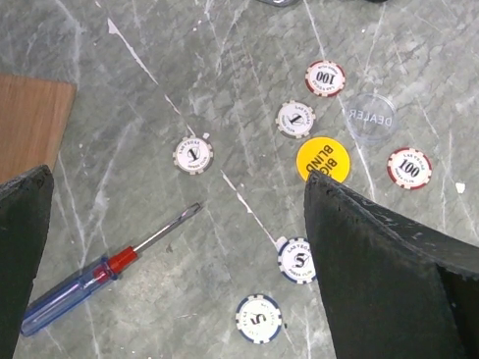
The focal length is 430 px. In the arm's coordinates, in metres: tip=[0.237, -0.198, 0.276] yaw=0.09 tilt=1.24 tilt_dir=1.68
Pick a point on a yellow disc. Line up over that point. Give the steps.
Yellow disc: pixel (322, 153)
Where the gripper would land: (205, 243)
Gap right in the image ~ 0.113 m
Gap up in the image ~ 0.083 m
Image right, in the arm's axes = (cos(yaw), sin(yaw)) = (cos(0.09), sin(0.09)) = (0.996, 0.090)
Image up, in the arm's axes = (-sin(yaw), cos(yaw)) = (-0.090, 0.996)
Move = gap right * image right + gap up * image up = 0.113 * (0.996, 0.090) + 0.083 * (-0.090, 0.996) = (0.105, 0.093) m
Target = tip + move = (0.237, -0.198) + (0.105, 0.093) = (0.342, -0.105) m
Length of the move = sqrt(0.105**2 + 0.093**2) = 0.140 m
Lined up before moving (within 0.02 m)? 0.140 >= 0.02, so no
